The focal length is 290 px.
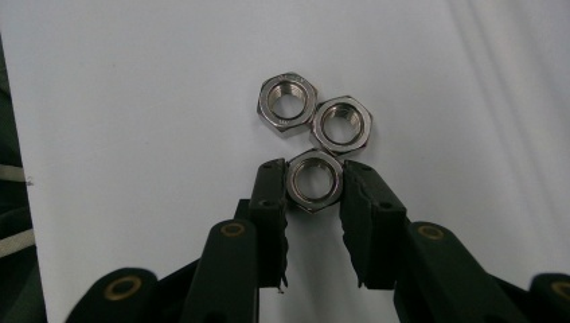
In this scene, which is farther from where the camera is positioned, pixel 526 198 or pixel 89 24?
pixel 89 24

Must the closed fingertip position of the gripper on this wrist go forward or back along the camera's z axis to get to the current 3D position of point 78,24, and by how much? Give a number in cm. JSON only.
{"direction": "forward", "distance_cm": 1.8}

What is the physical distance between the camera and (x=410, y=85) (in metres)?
0.119

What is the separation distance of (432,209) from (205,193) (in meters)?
0.088

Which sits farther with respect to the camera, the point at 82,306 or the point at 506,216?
the point at 506,216

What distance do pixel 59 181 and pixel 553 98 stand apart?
0.662ft

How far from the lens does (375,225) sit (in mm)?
66

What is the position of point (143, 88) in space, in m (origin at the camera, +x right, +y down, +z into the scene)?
(-0.060, -0.031, 0.124)

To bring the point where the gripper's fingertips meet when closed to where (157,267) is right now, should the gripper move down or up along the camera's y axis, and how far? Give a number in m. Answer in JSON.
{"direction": "down", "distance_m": 0.034}

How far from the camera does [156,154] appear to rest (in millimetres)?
119

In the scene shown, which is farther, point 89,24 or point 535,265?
point 89,24

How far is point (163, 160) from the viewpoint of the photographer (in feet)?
0.390

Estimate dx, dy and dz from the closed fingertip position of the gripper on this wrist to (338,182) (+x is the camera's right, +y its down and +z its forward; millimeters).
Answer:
(7, 0, -26)

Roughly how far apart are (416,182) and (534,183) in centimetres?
4.4

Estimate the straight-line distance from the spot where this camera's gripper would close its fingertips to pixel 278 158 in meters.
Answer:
0.014

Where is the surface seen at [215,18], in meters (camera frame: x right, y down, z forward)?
(-0.030, -0.063, 0.127)

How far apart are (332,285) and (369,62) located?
9.0cm

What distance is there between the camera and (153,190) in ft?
0.384

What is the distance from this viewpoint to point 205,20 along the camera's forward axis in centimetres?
12.7

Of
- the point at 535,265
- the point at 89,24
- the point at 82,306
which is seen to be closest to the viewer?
the point at 82,306

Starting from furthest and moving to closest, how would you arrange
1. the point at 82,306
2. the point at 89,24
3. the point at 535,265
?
the point at 89,24 → the point at 535,265 → the point at 82,306

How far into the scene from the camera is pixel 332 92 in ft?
0.393

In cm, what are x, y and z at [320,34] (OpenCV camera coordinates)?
(1.5, -5.4, 12.4)

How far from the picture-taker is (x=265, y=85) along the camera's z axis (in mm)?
107

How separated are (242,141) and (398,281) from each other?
76 millimetres

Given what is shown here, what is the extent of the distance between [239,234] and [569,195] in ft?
0.410

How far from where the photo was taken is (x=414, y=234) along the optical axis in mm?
62
